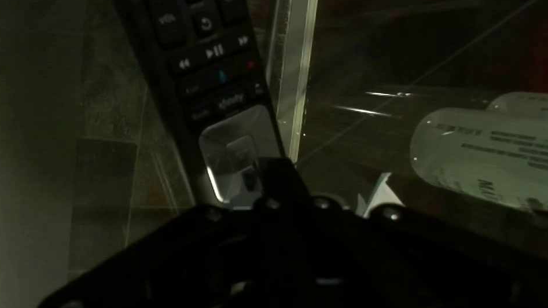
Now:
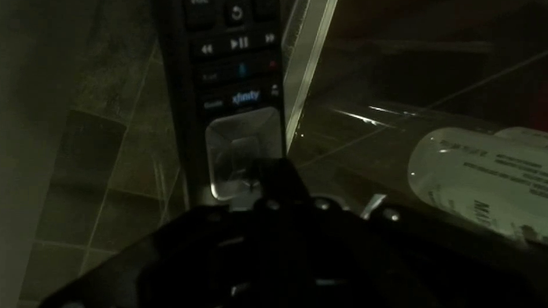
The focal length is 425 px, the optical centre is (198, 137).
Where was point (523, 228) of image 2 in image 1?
[529, 201]
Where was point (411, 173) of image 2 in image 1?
[413, 158]
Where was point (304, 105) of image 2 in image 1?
[307, 89]
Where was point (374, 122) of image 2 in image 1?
[371, 112]
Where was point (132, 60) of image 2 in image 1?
[130, 79]
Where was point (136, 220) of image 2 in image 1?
hidden
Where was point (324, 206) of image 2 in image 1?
on the gripper
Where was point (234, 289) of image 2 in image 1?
on the gripper
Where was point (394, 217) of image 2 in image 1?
on the gripper
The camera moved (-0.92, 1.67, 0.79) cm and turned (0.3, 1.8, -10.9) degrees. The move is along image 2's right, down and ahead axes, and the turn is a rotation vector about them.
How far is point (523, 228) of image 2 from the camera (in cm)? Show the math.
Same point in image 1: (529, 201)
Lens distortion: small
With the camera's turn undone = (529, 201) rotated by (-0.3, -1.8, 10.9) degrees = (491, 261)
Shift in y = 261 − 228 = 33 px
Pixels from centre = 261 − 137 = 124 px
Depth = (focal length × move down − pixels from centre × move ahead) / shift = (425 × 1.67 − 124 × 0.79) / 33 = (709.75 − 97.96) / 33 = 611.79 / 33 = 18.5 cm
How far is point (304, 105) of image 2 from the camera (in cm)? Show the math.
Same point in image 1: (307, 89)
Lens distortion: small
With the camera's turn undone = (307, 89) rotated by (-0.3, -1.8, 10.9) degrees = (300, 112)
Shift in y = 112 − 105 = 7 px, too small to triangulate
Depth by eye ≈ 102.0 cm
